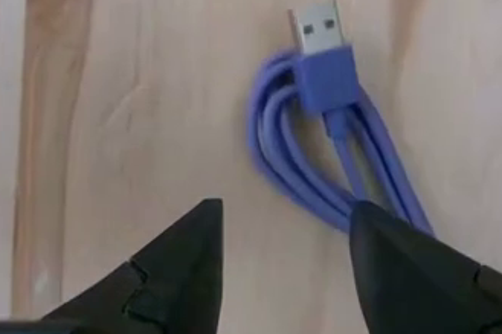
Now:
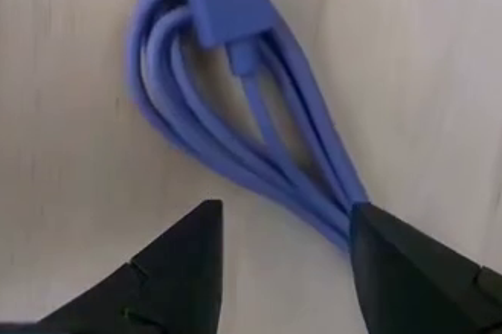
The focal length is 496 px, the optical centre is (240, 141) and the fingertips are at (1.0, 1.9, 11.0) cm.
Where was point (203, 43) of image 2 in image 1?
[306, 113]
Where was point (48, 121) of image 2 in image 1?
[186, 168]
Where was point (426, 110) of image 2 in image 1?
[488, 168]
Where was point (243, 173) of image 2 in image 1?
[330, 211]
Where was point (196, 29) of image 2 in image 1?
[300, 102]
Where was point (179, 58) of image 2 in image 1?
[286, 122]
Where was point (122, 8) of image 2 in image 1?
[244, 85]
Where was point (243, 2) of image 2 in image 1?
[337, 82]
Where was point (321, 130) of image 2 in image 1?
[395, 179]
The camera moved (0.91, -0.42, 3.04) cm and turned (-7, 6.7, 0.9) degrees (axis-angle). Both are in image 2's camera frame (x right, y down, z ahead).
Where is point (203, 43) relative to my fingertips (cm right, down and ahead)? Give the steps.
Match in image 1: (306, 113)
Lens distortion: small
Corrected for the turn = (306, 113) rotated by (7, -6.7, -0.9) degrees = (247, 51)
Parallax in x = 247 − 203 = 44 px
Pixels from centre = 247 − 240 = 7 px
Depth = (focal length × move right − pixels from centre × move ahead) ÷ parallax = (496 × 0.91 − 7 × 3.04) ÷ 44 = (451.36 − 21.28) ÷ 44 = 430.08 ÷ 44 = 9.8 cm
Right of the camera = (x − centre x) × depth ÷ focal length = (203 − 240) × 9.8 ÷ 496 = -0.7 cm
Down from the camera = (y − centre y) × depth ÷ focal length = (43 − 141) × 9.8 ÷ 496 = -1.9 cm
Offset = (right, down, depth) − fingertips = (-0.7, -1.9, 9.8) − (1.0, 1.9, 11.0) = (-1.7, -3.8, -1.2) cm
Between the fingers? no
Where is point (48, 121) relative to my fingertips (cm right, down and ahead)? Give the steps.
Match in image 1: (186, 168)
Lens distortion: small
Corrected for the turn = (186, 168) rotated by (7, -6.7, -0.9) degrees = (126, 109)
Parallax in x = 126 − 48 = 78 px
Pixels from centre = 126 − 240 = -114 px
Depth = (focal length × move right − pixels from centre × move ahead) ÷ parallax = (496 × 0.91 − (-114) × 3.04) ÷ 78 = (451.36 − (-346.56)) ÷ 78 = 797.92 ÷ 78 = 10.2 cm
Right of the camera = (x − centre x) × depth ÷ focal length = (48 − 240) × 10.2 ÷ 496 = -3.9 cm
Down from the camera = (y − centre y) × depth ÷ focal length = (121 − 141) × 10.2 ÷ 496 = -0.4 cm
Offset = (right, down, depth) − fingertips = (-3.9, -0.4, 10.2) − (1.0, 1.9, 11.0) = (-4.9, -2.3, -0.8) cm
Between the fingers? no
